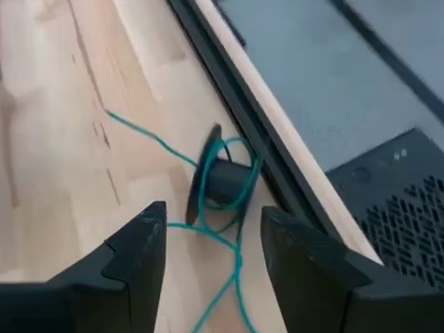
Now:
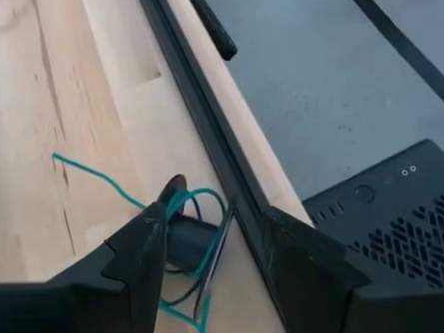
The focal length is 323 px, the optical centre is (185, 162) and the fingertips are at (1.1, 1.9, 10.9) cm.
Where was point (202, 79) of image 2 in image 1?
[227, 59]
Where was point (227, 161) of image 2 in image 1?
[255, 126]
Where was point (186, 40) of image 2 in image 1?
[212, 29]
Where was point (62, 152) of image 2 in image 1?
[101, 117]
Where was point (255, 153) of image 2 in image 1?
[277, 120]
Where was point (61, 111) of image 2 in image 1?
[98, 84]
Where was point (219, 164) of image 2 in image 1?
[247, 128]
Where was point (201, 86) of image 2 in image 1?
[227, 65]
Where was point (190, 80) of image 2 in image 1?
[217, 60]
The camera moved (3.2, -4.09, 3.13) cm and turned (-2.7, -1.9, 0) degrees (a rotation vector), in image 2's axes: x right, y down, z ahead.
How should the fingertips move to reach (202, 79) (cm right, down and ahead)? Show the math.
In image 1: (227, 59)
Lens distortion: small
Corrected for the turn = (227, 59) rotated by (2.7, 1.9, 0) degrees = (239, 41)
Parallax in y = 41 - 79 = -38 px
Pixels from centre = 41 - 162 = -121 px
Depth = (focal length · move down - pixels from centre · move ahead) / parallax = (323 · (-4.09) - (-121) · 3.13) / (-38) = (-1321.07 - (-378.73)) / (-38) = -942.34 / (-38) = 24.8 cm
Right of the camera = (x - centre x) · depth / focal length = (202 - 185) · 24.8 / 323 = 1.3 cm
Down from the camera = (y - centre y) · depth / focal length = (79 - 162) · 24.8 / 323 = -6.4 cm
Offset = (right, down, depth) - fingertips = (1.3, -6.4, 24.8) - (1.1, 1.9, 10.9) = (0.2, -8.3, 13.9) cm
Between the fingers? no
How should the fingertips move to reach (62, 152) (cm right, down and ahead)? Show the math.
In image 1: (101, 117)
Lens distortion: small
Corrected for the turn = (101, 117) rotated by (2.7, 1.9, 0) degrees = (112, 102)
Parallax in x = 112 - 62 = 50 px
Pixels from centre = 112 - 185 = -73 px
Depth = (focal length · move right - pixels from centre · move ahead) / parallax = (323 · 3.2 - (-73) · 3.13) / 50 = (1033.6 - (-228.49)) / 50 = 1262.09 / 50 = 25.2 cm
Right of the camera = (x - centre x) · depth / focal length = (62 - 185) · 25.2 / 323 = -9.6 cm
Down from the camera = (y - centre y) · depth / focal length = (152 - 162) · 25.2 / 323 = -0.8 cm
Offset = (right, down, depth) - fingertips = (-9.6, -0.8, 25.2) - (1.1, 1.9, 10.9) = (-10.7, -2.7, 14.3) cm
Between the fingers? no
